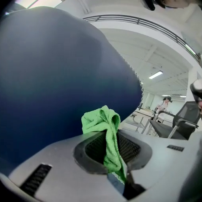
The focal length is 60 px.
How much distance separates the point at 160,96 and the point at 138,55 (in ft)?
14.07

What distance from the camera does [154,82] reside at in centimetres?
335.0

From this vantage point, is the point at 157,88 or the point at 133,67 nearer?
the point at 133,67

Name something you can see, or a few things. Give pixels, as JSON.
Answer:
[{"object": "cloth", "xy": [104, 122]}, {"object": "blue backrest", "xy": [48, 78]}]

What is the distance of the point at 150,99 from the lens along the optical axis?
4.13m

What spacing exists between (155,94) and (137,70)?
2.94 metres

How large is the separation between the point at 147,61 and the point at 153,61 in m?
0.27

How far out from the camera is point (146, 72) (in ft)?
9.18

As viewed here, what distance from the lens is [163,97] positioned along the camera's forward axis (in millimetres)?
3522

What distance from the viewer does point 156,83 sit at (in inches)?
133.74

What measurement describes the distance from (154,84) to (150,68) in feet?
7.36

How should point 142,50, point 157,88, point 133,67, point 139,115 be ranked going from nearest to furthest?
point 139,115 → point 142,50 → point 133,67 → point 157,88

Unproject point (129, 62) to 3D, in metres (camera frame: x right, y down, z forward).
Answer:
(1.447, -2.095, 2.616)

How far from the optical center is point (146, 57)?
5.240ft

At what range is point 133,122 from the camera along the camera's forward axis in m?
1.30

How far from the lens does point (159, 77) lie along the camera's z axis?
247.7cm

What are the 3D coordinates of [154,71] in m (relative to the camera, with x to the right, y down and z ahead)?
(2.843, -1.620, 2.306)

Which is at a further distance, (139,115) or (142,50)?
(142,50)
